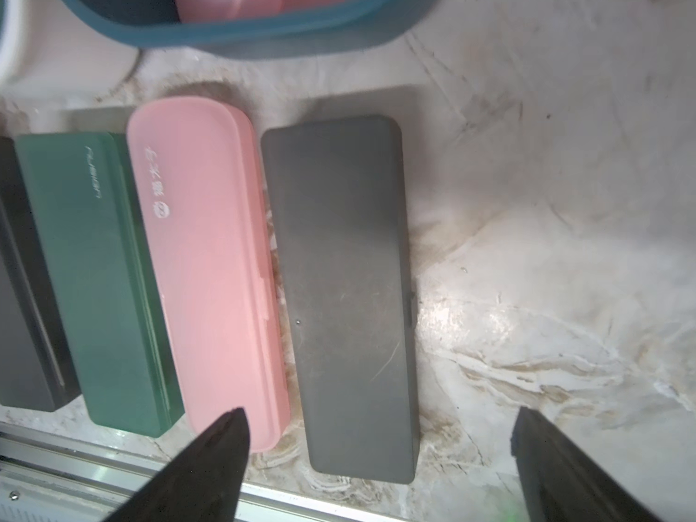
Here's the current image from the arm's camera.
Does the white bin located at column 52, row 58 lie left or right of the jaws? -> left
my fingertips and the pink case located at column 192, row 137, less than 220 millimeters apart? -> Yes
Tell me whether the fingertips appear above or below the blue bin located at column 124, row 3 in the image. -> Below
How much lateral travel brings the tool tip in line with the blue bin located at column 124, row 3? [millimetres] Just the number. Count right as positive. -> -119
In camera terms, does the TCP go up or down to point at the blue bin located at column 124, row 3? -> up
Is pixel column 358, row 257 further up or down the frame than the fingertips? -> Up
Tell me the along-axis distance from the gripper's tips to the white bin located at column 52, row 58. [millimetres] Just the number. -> 101
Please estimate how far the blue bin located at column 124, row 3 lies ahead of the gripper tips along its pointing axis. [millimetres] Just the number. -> 111
